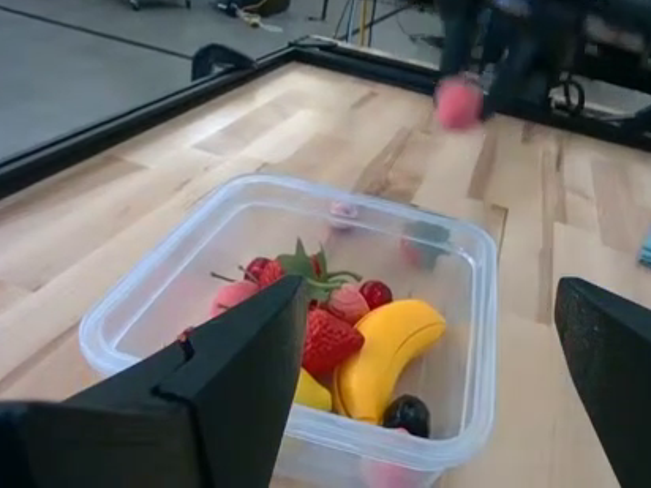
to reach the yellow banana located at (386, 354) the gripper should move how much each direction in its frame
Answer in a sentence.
My fingers reach the yellow banana located at (386, 354) once I move 11 mm to the left, 123 mm down and 150 mm forward.

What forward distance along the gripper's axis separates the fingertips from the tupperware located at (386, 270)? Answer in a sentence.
Ignoring sideways offset, the tupperware located at (386, 270) is ahead of the fingertips along the gripper's axis by 240 mm.

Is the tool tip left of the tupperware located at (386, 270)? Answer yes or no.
no

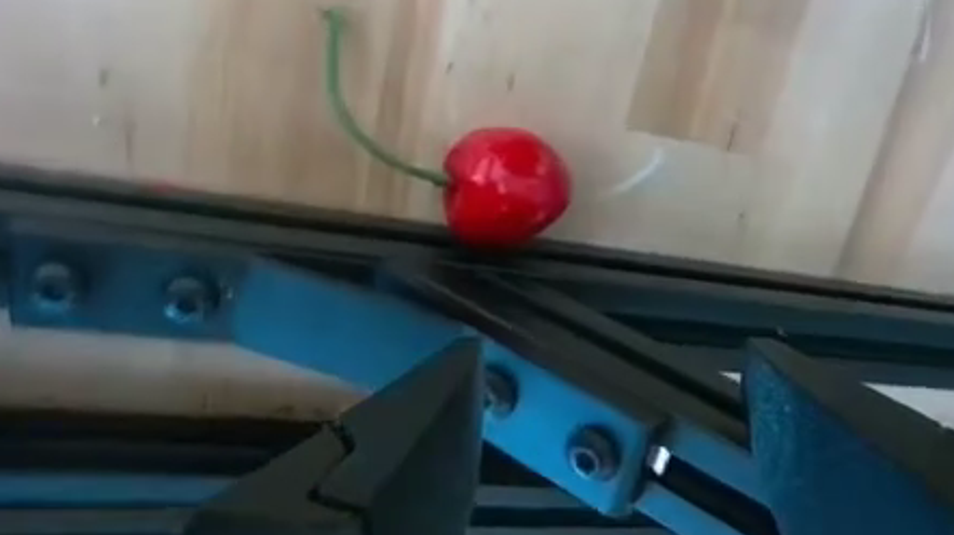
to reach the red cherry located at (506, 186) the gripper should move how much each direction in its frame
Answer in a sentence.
My fingers reach the red cherry located at (506, 186) once I move 21 mm to the left, 14 mm up and 56 mm forward.

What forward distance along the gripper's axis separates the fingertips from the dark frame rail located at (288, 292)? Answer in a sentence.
Ignoring sideways offset, the dark frame rail located at (288, 292) is ahead of the fingertips along the gripper's axis by 40 mm.

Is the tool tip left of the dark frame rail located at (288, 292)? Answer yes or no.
no

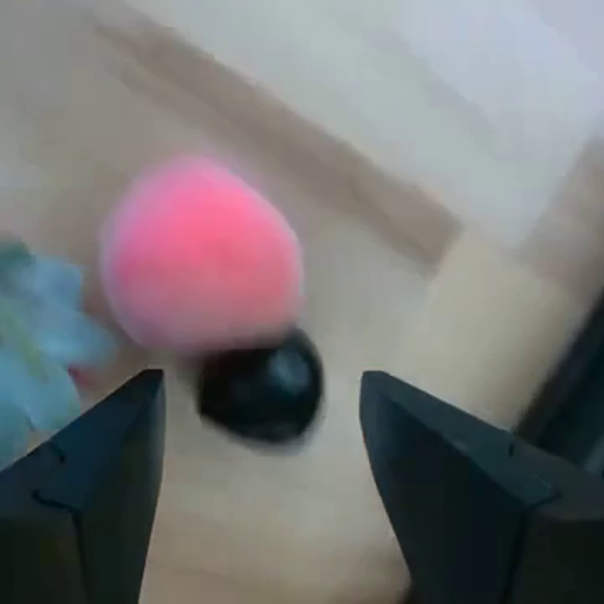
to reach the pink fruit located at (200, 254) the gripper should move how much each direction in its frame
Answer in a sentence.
My fingers reach the pink fruit located at (200, 254) once I move 15 mm to the left, 31 mm up and 6 mm back.

